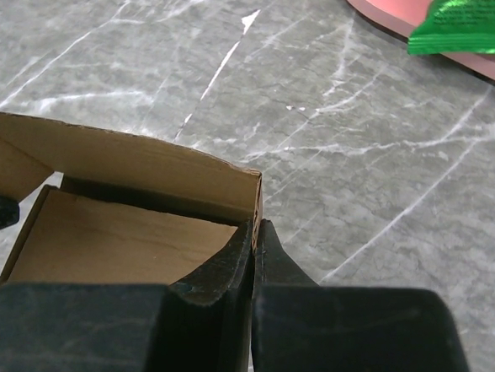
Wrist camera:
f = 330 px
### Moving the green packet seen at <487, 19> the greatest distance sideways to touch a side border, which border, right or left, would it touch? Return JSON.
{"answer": "left"}

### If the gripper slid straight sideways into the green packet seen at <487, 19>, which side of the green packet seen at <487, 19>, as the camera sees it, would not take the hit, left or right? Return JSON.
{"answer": "right"}

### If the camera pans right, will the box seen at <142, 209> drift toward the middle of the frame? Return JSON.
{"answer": "no"}

